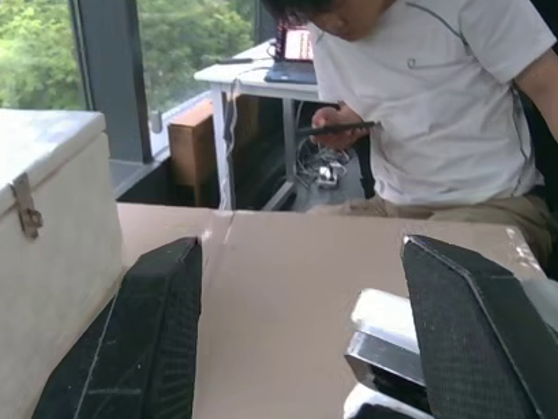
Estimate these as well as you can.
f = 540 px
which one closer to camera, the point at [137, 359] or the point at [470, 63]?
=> It's the point at [137, 359].
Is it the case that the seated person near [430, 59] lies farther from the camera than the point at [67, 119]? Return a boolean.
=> true
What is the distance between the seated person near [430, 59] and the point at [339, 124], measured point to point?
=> Roughly 8.4 inches in a straight line.
